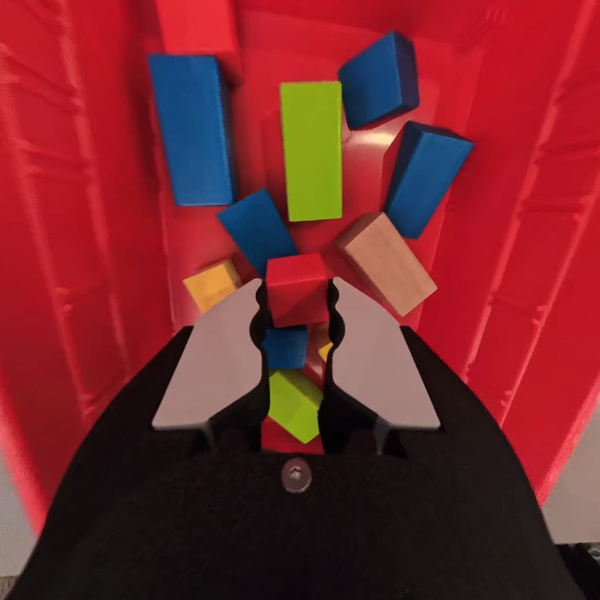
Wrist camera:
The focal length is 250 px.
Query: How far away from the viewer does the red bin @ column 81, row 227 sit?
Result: 9.9cm
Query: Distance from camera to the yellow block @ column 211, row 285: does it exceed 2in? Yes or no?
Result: Yes
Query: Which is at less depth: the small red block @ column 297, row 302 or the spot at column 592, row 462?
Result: The small red block @ column 297, row 302
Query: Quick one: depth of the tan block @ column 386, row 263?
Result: 14.7cm
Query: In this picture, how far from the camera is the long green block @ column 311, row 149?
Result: 12.4cm
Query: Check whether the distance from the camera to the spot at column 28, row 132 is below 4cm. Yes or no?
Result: No
